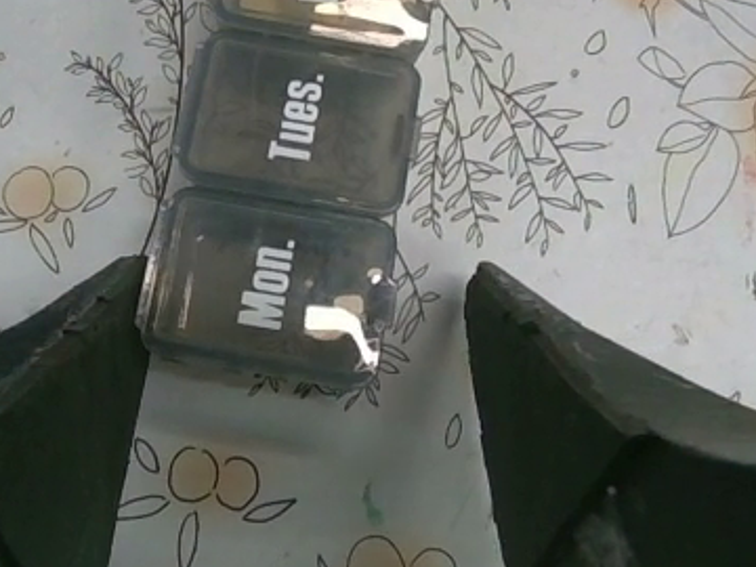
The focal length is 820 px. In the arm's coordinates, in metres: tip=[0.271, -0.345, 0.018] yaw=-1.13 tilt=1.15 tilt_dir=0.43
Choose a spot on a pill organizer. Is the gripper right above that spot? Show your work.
Pill organizer: pixel (259, 286)
Going straight down, the gripper lands at: (305, 283)
Offset right in the picture ≈ -0.008 m
Offset up in the picture ≈ -0.004 m
Picture right, in the arm's axes = (cos(yaw), sin(yaw)) = (cos(-1.13), sin(-1.13)) = (0.427, -0.904)
Picture up, in the arm's axes = (-sin(yaw), cos(yaw)) = (0.904, 0.427)
Move = offset right × picture right + offset up × picture up = -0.008 × (0.427, -0.904) + (-0.004) × (0.904, 0.427) = (-0.007, 0.006) m
Target = tip + move = (0.271, -0.345) + (-0.007, 0.006) = (0.264, -0.339) m
Distance to move = √((-0.007)² + 0.006²) = 0.009 m
Lined up (within 0.02 m)? 0.009 < 0.02, so yes
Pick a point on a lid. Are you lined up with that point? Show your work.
Lid: pixel (286, 118)
Going straight down, the gripper lands at: (305, 283)
Offset right in the picture ≈ -0.005 m
Offset up in the picture ≈ 0.025 m
Picture right, in the arm's axes = (cos(yaw), sin(yaw)) = (cos(-1.13), sin(-1.13)) = (0.427, -0.904)
Picture up, in the arm's axes = (-sin(yaw), cos(yaw)) = (0.904, 0.427)
Move = offset right × picture right + offset up × picture up = -0.005 × (0.427, -0.904) + 0.025 × (0.904, 0.427) = (0.020, 0.015) m
Target = tip + move = (0.271, -0.345) + (0.020, 0.015) = (0.291, -0.330) m
Distance to move = √(0.020² + 0.015²) = 0.025 m
Lined up (within 0.02 m)? 0.025 ≥ 0.02, so no
